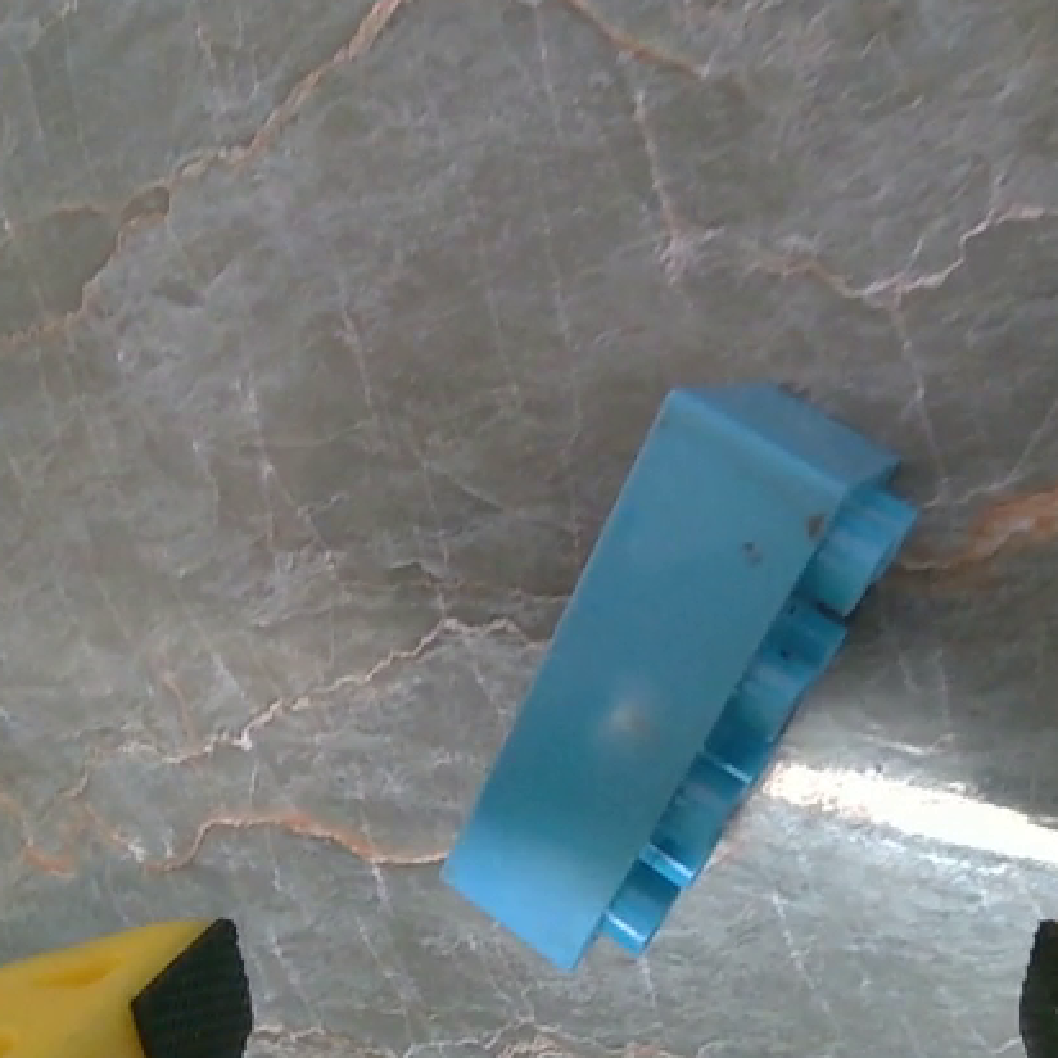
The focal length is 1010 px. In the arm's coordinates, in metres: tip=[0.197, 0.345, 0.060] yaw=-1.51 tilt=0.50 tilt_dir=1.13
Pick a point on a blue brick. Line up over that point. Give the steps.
Blue brick: at (753, 527)
Where the gripper would land: (714, 869)
Gap right in the picture ≈ 0.006 m
Gap up in the picture ≈ 0.041 m
Picture right, in the arm's axes = (cos(yaw), sin(yaw)) = (cos(-1.51), sin(-1.51)) = (0.061, -0.998)
Picture up, in the arm's axes = (-sin(yaw), cos(yaw)) = (0.998, 0.061)
Move = gap right * picture right + gap up * picture up = 0.006 * (0.061, -0.998) + 0.041 * (0.998, 0.061) = (0.041, -0.003) m
Goal = tip + move = (0.197, 0.345) + (0.041, -0.003) = (0.238, 0.342) m
Length of the move = sqrt(0.041^2 + (-0.003)^2) = 0.041 m
Lined up already (within 0.02 m)? 0.041 >= 0.02, so no
